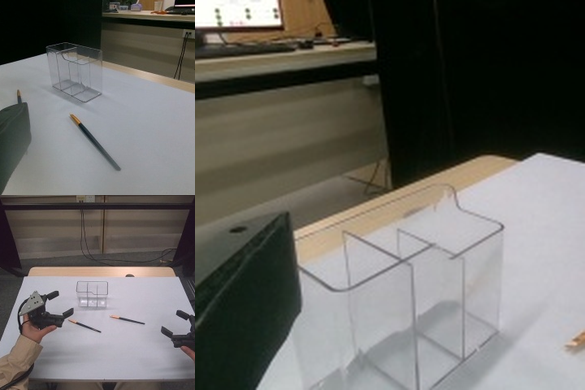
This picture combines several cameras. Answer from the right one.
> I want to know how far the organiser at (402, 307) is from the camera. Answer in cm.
23.0 cm or so.
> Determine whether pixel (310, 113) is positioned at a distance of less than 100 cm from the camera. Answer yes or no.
no
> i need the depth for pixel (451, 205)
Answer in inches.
12.1 in, roughly.
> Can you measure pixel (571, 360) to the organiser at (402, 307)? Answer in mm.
I get 133 mm.
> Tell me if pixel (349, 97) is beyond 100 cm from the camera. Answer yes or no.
yes
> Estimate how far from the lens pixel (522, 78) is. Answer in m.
Around 1.388 m.
